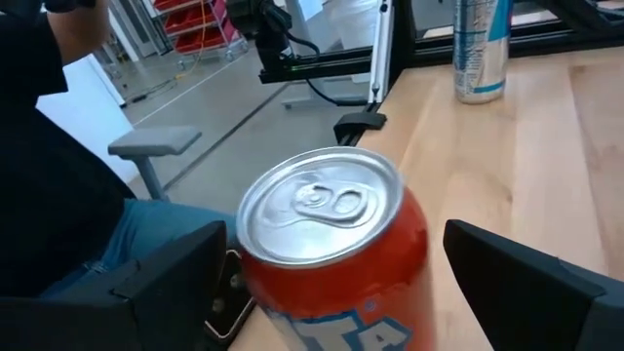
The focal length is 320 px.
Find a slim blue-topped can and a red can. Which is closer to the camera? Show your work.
Slim blue-topped can: pixel (482, 28), depth ≈ 30.1 cm
Red can: pixel (332, 228), depth ≈ 8.7 cm
Depths: 8.7 < 30.1
Closer: red can
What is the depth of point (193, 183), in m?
2.073
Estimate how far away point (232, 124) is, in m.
2.690
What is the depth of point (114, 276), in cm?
6.7
